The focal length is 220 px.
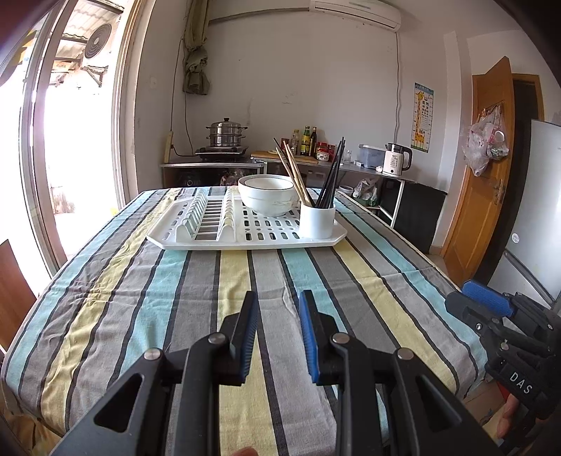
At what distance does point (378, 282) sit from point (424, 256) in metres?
0.189

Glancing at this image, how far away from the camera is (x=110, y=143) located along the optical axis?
90.2 centimetres

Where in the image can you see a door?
(490,170)

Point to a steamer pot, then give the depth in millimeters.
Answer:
(226, 135), 1361 millimeters

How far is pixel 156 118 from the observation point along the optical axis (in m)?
1.083

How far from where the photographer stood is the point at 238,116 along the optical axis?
1.566 m

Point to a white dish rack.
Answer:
(224, 233)

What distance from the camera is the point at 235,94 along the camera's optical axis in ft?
4.842

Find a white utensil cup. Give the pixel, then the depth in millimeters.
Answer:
(317,221), 390 millimeters

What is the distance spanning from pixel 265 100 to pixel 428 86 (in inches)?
63.72

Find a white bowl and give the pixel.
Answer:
(268, 195)

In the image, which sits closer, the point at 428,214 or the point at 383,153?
the point at 383,153

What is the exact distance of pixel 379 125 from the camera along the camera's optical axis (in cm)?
154.0

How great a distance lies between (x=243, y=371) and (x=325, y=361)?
30mm

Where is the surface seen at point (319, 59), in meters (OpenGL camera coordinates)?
(0.358, 1.526, -1.310)

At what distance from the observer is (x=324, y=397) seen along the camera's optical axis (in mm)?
153

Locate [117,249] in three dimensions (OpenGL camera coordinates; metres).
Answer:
(-0.304, -0.016, -0.330)

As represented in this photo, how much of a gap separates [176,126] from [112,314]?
1602 millimetres

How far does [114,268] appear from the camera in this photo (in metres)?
0.283

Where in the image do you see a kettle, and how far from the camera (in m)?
(394,163), 1.278 m

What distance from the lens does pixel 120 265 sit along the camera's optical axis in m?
0.292

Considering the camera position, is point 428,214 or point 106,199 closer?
point 106,199

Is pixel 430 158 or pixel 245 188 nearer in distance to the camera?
pixel 245 188
